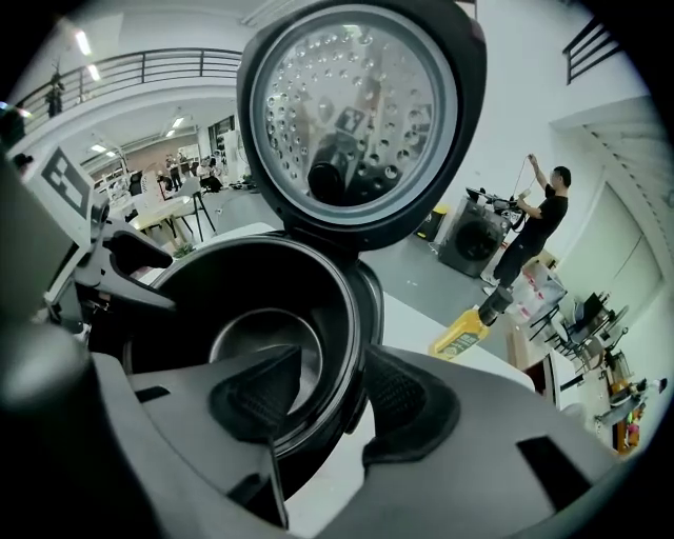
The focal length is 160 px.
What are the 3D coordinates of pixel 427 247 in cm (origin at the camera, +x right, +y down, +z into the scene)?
(134.8, -27.0, 211.1)

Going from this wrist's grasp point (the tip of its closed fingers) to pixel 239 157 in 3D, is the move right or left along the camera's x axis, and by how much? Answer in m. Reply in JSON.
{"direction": "left", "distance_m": 2.392}

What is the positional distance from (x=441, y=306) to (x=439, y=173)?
163.1cm

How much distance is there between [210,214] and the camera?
7.829ft

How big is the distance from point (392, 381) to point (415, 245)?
7.742 feet

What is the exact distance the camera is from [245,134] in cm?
16.3

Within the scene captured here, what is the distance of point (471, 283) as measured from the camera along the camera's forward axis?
5.266ft

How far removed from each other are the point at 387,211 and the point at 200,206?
2.369 metres

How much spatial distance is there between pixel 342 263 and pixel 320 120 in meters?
0.164

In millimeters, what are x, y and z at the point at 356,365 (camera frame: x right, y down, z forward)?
(19, 83, 120)

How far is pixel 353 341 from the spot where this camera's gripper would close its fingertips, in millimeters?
35

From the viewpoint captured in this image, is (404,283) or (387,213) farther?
(404,283)

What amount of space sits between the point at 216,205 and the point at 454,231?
4049 mm

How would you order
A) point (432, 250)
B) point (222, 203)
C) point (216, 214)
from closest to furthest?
1. point (432, 250)
2. point (216, 214)
3. point (222, 203)

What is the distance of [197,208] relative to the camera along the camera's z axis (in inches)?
62.27

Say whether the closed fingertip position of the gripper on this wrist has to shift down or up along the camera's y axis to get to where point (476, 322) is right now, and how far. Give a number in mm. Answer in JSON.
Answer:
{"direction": "down", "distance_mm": 38}

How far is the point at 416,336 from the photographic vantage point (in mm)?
328

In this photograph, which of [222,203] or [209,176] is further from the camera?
[209,176]

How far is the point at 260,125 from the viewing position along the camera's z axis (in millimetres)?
155

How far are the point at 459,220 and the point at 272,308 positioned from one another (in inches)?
82.99

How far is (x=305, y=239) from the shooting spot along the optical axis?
22.5 centimetres

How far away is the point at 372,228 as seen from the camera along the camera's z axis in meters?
0.163

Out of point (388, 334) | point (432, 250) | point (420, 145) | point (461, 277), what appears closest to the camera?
point (420, 145)

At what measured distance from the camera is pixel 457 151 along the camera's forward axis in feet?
0.274

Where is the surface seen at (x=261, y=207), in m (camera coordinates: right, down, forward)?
(-1.289, -1.045, 2.601)

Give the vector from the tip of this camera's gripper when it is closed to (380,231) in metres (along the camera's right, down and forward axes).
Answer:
(0.055, -0.090, 0.052)

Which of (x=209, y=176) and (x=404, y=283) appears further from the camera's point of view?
(x=209, y=176)
